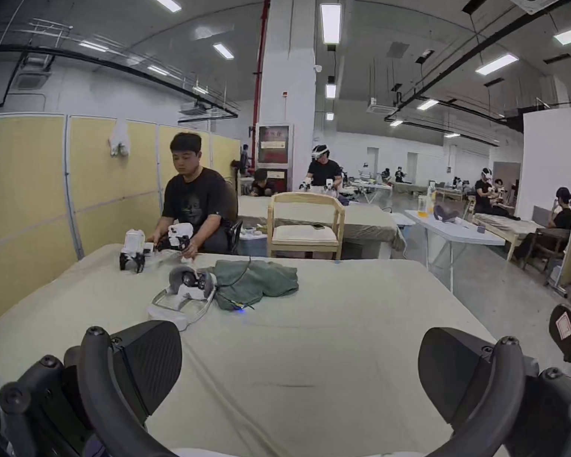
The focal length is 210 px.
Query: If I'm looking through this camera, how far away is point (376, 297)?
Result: It's roughly 745 mm from the lens.
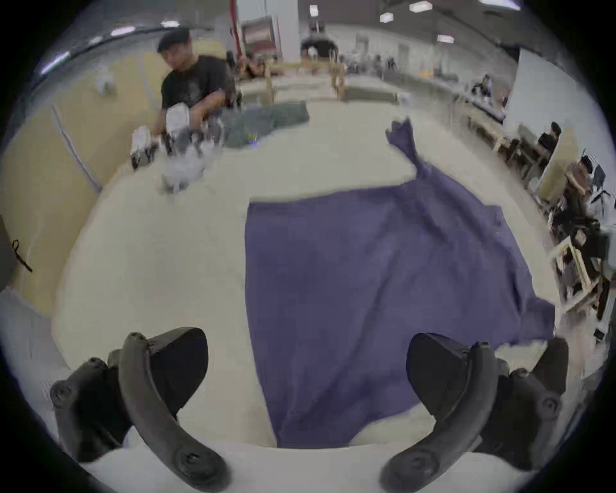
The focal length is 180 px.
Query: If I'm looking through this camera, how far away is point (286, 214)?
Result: It's roughly 378 mm from the lens.
